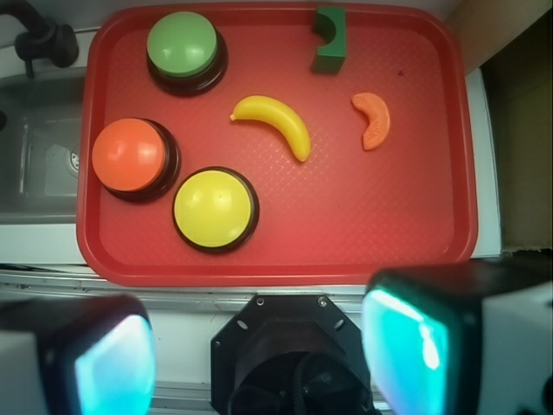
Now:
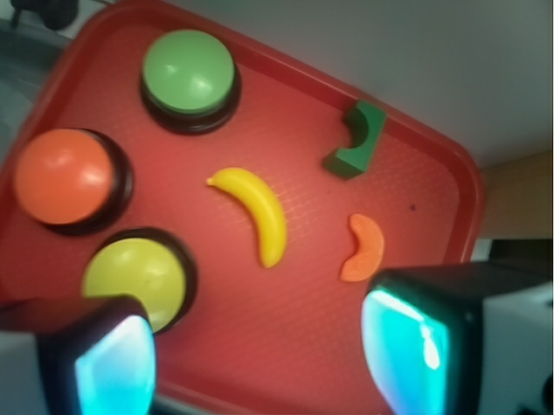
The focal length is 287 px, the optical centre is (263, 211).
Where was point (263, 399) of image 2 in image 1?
[345, 265]
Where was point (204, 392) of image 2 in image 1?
[296, 274]
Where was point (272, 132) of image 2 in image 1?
[262, 64]
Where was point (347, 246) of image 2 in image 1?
[359, 123]
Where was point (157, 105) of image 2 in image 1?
[169, 79]
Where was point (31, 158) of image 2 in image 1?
[99, 149]
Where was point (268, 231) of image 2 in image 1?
[292, 132]
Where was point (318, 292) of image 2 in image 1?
[352, 167]
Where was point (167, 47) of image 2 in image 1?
[159, 32]
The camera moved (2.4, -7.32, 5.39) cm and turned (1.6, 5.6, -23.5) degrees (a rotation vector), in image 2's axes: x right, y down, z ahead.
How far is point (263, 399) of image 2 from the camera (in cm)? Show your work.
Same point in image 1: (345, 265)
Lens distortion: too large to triangulate
Depth by eye ≈ 23.2 cm
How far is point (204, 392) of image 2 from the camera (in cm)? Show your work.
Same point in image 1: (296, 274)
Lens distortion: too large to triangulate
Depth by eye ≈ 21.9 cm
